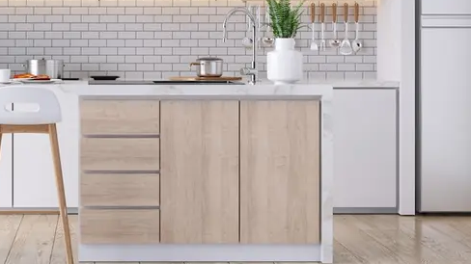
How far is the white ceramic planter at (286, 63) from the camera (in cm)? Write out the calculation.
Opposite edges: (284, 37), (284, 83)
Physical size ≈ 23.7 cm
Size in pixels = 83 − 37 = 46 px
Focal length ≈ 990 px
Depth = focal length × physical size ÷ size in pixels = 990 × 23.7 ÷ 46 = 510.1 cm
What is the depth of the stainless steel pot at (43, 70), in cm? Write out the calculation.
Opposite edges: (28, 66), (62, 69)
Physical size ≈ 24.3 cm
Size in pixels = √((62 − 28)² + (69 − 66)²) = 34 px
Depth = focal length × physical size ÷ size in pixels = 990 × 24.3 ÷ 34 = 707.6 cm
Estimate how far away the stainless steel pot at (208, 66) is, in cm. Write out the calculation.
Opposite edges: (190, 64), (223, 64)
Physical size ≈ 19.4 cm
Size in pixels = 223 − 190 = 33 px
Depth = focal length × physical size ÷ size in pixels = 990 × 19.4 ÷ 33 = 582.0 cm
